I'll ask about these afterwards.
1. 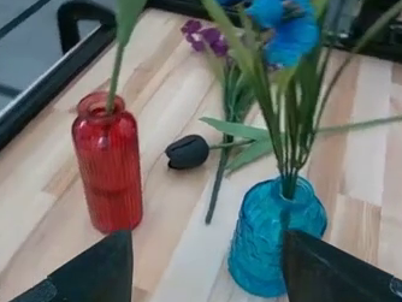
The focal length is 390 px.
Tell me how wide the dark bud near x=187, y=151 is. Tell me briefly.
Close to 1.8 inches.
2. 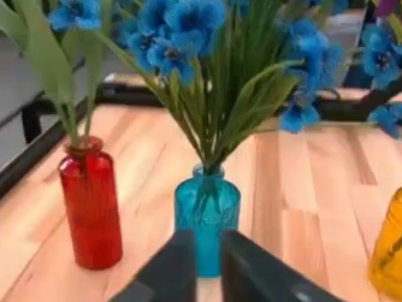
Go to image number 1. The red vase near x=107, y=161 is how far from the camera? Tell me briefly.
Estimated at 11.8 inches.
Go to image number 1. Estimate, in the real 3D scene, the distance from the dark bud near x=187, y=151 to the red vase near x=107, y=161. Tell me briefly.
roughly 5.0 inches
